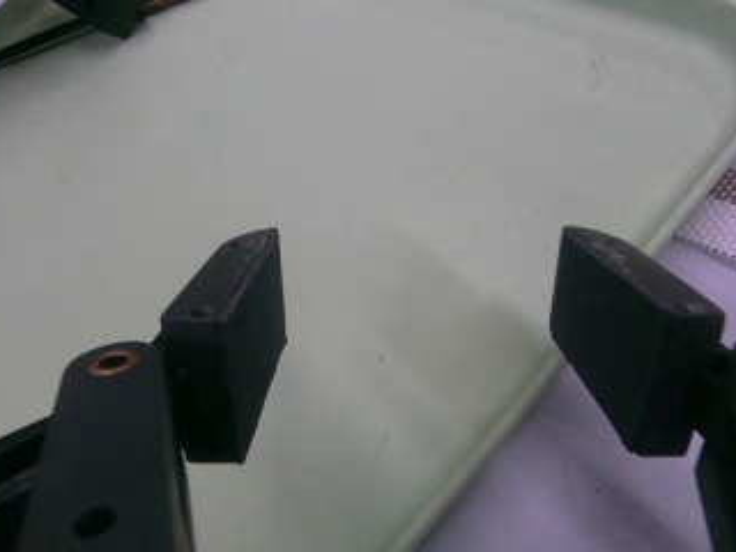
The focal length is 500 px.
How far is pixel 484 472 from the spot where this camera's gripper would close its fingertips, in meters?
0.039

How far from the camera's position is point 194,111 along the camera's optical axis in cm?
21.2

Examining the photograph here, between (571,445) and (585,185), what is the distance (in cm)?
7.0

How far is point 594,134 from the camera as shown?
0.143 meters

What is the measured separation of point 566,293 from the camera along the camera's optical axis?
3.79 inches

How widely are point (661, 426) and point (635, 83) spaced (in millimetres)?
114

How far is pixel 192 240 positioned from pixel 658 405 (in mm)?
150

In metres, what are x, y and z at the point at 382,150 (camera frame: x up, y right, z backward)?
(0.042, 0.005, -0.167)

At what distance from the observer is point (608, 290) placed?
0.082 meters

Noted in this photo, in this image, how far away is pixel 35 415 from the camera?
6.31 inches

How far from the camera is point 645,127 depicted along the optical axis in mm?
139

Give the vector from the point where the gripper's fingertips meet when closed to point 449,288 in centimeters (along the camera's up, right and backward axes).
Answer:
(0.5, 1.0, -2.3)

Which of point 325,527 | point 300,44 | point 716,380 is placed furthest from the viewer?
point 300,44

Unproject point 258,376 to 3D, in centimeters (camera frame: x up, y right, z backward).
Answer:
(-1.7, -1.9, -8.7)

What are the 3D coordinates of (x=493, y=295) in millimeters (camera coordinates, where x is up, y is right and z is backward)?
(-5, 33, -130)

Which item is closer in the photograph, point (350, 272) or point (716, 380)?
point (716, 380)

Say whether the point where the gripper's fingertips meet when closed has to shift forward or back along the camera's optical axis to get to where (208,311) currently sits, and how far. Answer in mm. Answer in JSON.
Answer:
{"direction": "back", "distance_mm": 38}

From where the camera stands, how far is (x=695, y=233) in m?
0.124

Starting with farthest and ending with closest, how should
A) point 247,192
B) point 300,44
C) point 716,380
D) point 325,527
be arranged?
point 300,44 > point 247,192 > point 325,527 > point 716,380

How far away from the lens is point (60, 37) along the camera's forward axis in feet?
0.935

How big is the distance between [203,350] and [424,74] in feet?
0.463

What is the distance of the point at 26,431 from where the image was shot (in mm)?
70

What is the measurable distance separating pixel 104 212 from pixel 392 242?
0.403ft

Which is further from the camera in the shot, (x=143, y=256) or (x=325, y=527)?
(x=143, y=256)

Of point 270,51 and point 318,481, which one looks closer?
point 318,481

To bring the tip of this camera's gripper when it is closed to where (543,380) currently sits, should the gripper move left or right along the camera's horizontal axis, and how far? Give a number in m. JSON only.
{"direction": "right", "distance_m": 0.027}
